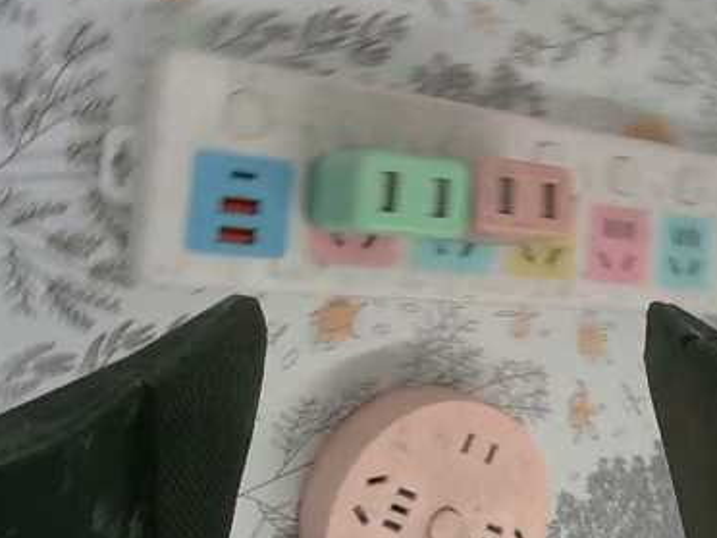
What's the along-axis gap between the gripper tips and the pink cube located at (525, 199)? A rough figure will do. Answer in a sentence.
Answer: Looking down the gripper's axis, the fingertips are behind the pink cube located at (525, 199) by 9 cm.
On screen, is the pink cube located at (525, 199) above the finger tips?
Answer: Yes.
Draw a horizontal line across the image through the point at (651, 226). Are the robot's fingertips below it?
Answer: Yes.
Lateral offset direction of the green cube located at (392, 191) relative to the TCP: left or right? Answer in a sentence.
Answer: The side of the gripper that the green cube located at (392, 191) is on is the left.
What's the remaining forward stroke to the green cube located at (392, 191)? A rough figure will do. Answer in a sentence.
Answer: Measured along the approach axis, the fingertips are short of the green cube located at (392, 191) by 7 cm.
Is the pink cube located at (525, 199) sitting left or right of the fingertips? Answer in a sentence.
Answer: From the hand's current position, the pink cube located at (525, 199) is to the right.
